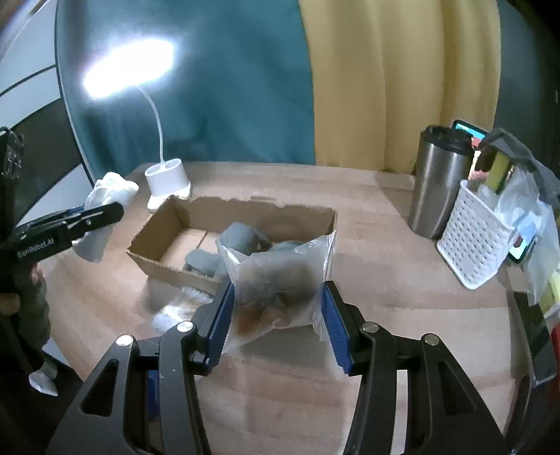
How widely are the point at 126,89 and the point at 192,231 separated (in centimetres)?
53.5

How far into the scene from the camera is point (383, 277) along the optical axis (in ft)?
0.814

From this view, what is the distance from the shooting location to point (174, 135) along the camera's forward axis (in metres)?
0.528

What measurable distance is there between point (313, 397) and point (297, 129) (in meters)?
0.475

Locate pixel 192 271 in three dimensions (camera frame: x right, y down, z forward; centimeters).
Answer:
(-11.5, 5.6, 27.0)

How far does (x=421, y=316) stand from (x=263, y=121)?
0.472 metres

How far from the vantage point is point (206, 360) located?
0.062m

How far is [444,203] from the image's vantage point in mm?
232

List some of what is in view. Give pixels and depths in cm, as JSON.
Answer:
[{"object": "sock", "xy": [109, 196], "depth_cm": 15.4}, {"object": "box", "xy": [168, 217], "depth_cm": 31.1}]

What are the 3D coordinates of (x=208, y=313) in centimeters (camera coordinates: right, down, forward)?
(-2.9, 3.5, 8.2)

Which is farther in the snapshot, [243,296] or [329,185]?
[329,185]

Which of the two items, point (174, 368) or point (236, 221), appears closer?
point (174, 368)

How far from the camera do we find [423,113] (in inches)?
13.45

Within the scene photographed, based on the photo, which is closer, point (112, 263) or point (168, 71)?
point (112, 263)

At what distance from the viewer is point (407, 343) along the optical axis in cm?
6.4

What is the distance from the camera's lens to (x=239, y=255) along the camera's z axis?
0.391ft

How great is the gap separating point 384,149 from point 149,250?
19.24 inches

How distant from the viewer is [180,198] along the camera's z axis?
0.311 meters
